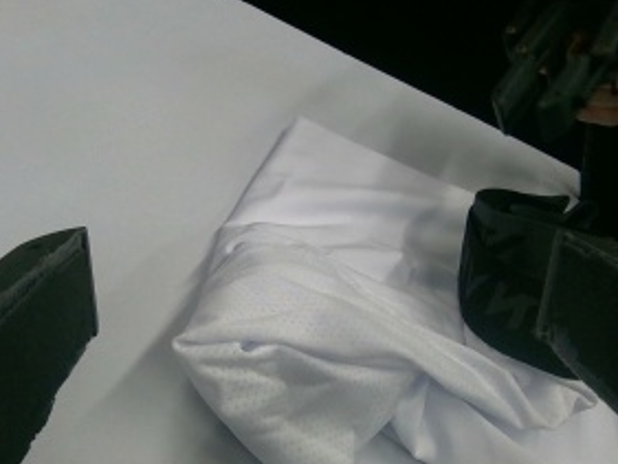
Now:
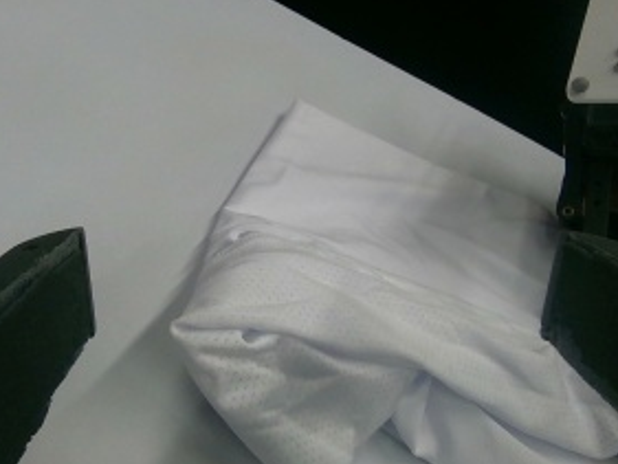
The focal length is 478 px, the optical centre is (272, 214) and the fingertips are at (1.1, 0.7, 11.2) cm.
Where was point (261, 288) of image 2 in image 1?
[257, 300]
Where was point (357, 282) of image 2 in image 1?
[353, 291]
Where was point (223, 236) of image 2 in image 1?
[222, 251]
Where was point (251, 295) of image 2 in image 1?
[247, 308]
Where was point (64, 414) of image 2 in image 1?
[80, 423]
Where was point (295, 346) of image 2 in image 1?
[294, 355]
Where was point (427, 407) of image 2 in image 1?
[425, 410]
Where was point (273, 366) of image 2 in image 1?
[273, 374]
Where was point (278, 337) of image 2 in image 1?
[276, 347]
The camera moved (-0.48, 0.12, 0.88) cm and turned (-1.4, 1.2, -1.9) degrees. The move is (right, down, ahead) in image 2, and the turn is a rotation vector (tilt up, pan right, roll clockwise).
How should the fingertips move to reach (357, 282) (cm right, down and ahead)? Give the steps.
Same point in image 1: (353, 291)
Lens distortion: small
With the camera's turn undone = (353, 291) rotated by (1.4, -1.2, 1.9) degrees = (340, 281)
Shift in x = 340 - 357 = -17 px
Pixels from centre = 340 - 272 = 68 px
Depth = (focal length * move right - pixels from centre * move ahead) / shift = (478 * (-0.48) - 68 * 0.88) / (-17) = (-229.44 - 59.84) / (-17) = -289.28 / (-17) = 17.0 cm
Right of the camera = (x - centre x) * depth / focal length = (357 - 272) * 17.0 / 478 = 3.0 cm
Down from the camera = (y - centre y) * depth / focal length = (282 - 214) * 17.0 / 478 = 2.4 cm
From the fingertips = (right, down, depth) - fingertips = (3.0, 2.4, 17.0) - (1.1, 0.7, 11.2) = (1.9, 1.7, 5.8) cm
Between the fingers? no
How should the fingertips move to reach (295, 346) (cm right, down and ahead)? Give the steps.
Same point in image 1: (294, 355)
Lens distortion: small
With the camera's turn undone = (294, 355) rotated by (1.4, -1.2, 1.9) degrees = (279, 343)
Shift in x = 279 - 295 = -16 px
Pixels from centre = 279 - 272 = 7 px
Depth = (focal length * move right - pixels from centre * move ahead) / shift = (478 * (-0.48) - 7 * 0.88) / (-16) = (-229.44 - 6.16) / (-16) = -235.6 / (-16) = 14.7 cm
Right of the camera = (x - centre x) * depth / focal length = (295 - 272) * 14.7 / 478 = 0.7 cm
Down from the camera = (y - centre y) * depth / focal length = (346 - 214) * 14.7 / 478 = 4.1 cm
From the fingertips = (right, down, depth) - fingertips = (0.7, 4.1, 14.7) - (1.1, 0.7, 11.2) = (-0.4, 3.4, 3.5) cm
Between the fingers? no
